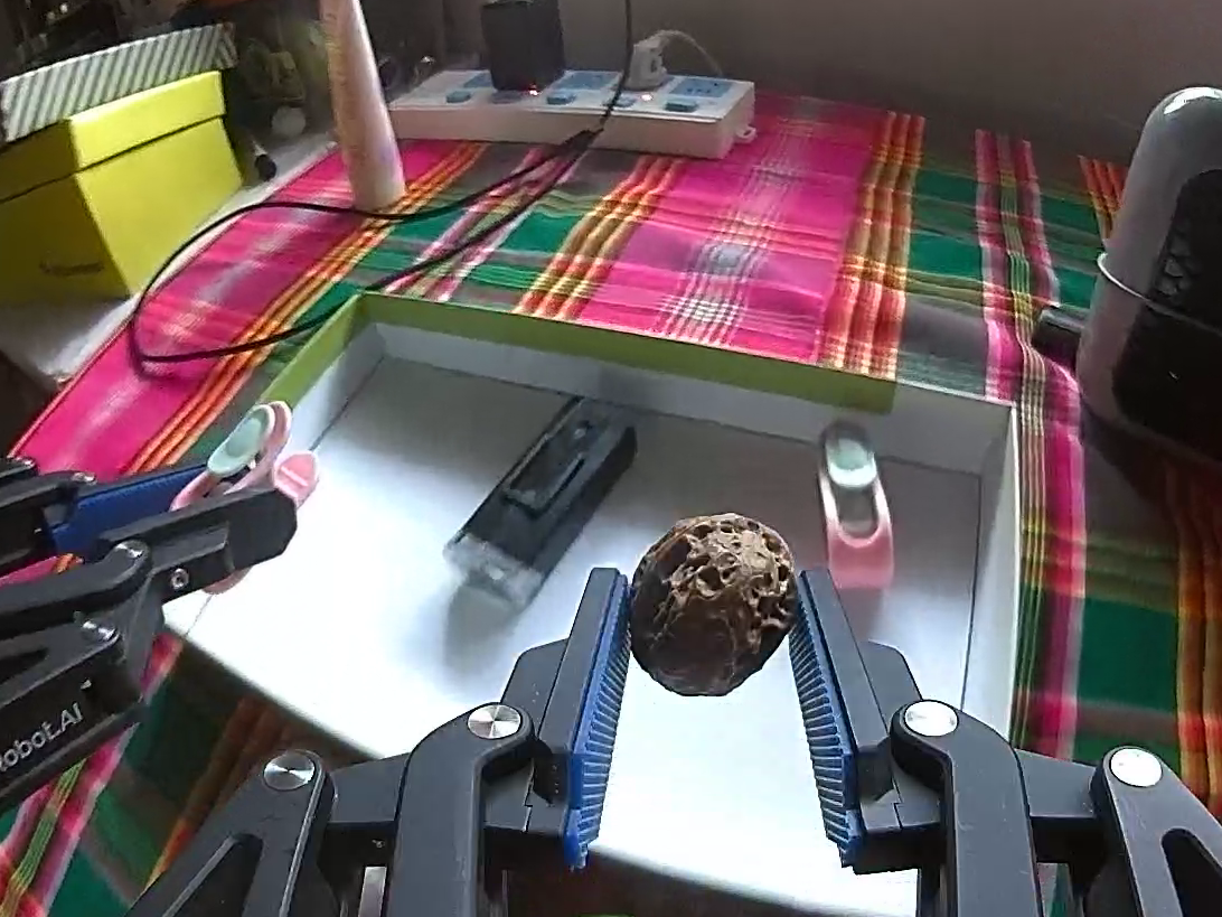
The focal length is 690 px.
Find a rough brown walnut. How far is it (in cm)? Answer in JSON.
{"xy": [716, 587], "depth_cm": 10.5}
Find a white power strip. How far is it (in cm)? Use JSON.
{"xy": [697, 117], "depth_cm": 36.8}
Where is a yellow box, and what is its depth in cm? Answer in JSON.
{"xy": [132, 223], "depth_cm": 31.8}
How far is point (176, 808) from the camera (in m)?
0.14
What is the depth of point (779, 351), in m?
0.26
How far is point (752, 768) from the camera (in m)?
0.16
